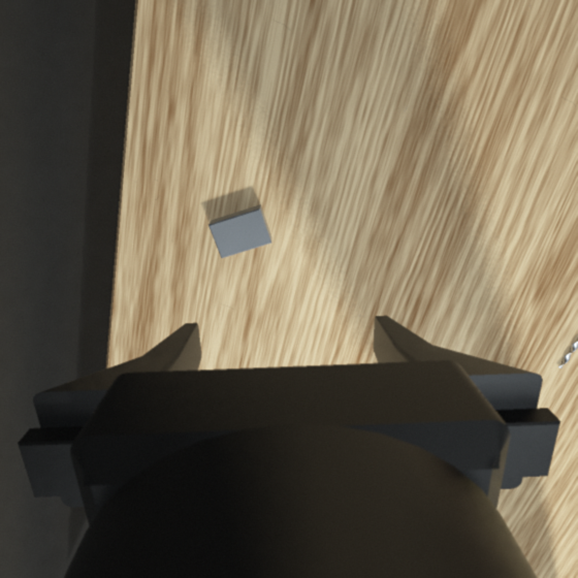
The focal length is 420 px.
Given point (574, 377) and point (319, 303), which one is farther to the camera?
point (574, 377)

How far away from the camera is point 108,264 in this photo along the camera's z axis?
432 mm

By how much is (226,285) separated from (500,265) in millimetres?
186

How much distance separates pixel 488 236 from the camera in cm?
28.0

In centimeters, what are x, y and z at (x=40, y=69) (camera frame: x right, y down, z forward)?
(-14.3, -12.6, 24.5)

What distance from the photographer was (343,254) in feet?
0.926

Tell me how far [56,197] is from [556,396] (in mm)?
398

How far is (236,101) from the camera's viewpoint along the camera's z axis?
9.70 inches

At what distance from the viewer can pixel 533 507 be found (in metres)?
0.372

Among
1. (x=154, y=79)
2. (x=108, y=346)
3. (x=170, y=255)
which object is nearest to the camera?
(x=154, y=79)

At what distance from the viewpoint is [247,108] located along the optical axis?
0.814ft

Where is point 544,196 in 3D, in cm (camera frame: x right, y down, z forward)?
(16.3, -5.9, 27.1)

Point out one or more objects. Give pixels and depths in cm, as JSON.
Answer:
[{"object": "block", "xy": [241, 231], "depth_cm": 26.1}]

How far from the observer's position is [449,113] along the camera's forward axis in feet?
0.824

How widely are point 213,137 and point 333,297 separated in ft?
0.424

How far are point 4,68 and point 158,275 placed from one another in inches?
5.35

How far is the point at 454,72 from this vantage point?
0.243m

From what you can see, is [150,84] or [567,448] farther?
[567,448]
